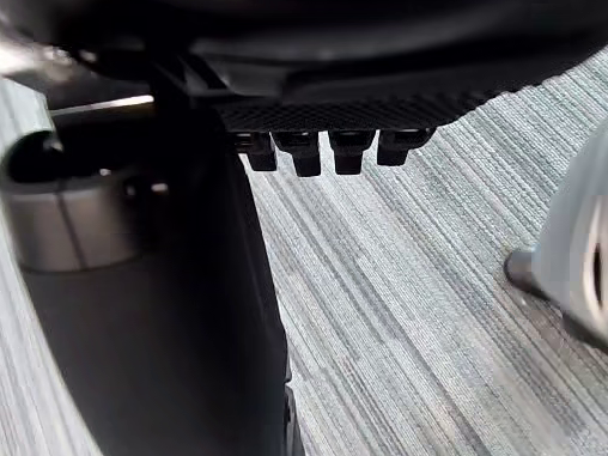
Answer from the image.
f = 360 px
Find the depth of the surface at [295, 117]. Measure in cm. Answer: 6.4 centimetres
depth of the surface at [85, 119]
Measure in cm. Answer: 4.9 centimetres
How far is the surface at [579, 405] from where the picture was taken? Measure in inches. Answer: 19.1 inches
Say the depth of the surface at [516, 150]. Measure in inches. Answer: 21.7 inches
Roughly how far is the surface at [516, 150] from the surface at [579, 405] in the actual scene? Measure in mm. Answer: 369 millimetres
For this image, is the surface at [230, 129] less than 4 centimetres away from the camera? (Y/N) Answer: N
